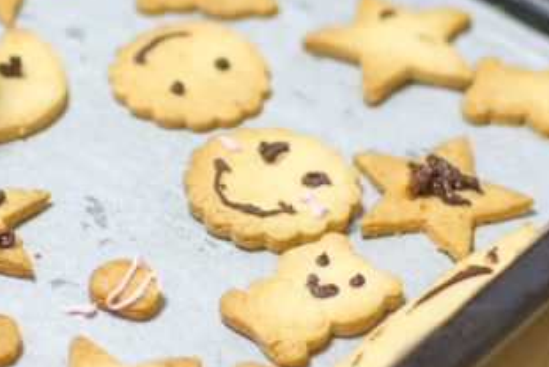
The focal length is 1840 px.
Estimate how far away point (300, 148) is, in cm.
57.7
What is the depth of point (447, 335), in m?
0.49
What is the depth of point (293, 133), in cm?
58.3
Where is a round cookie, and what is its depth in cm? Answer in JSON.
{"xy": [270, 188], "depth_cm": 56.3}
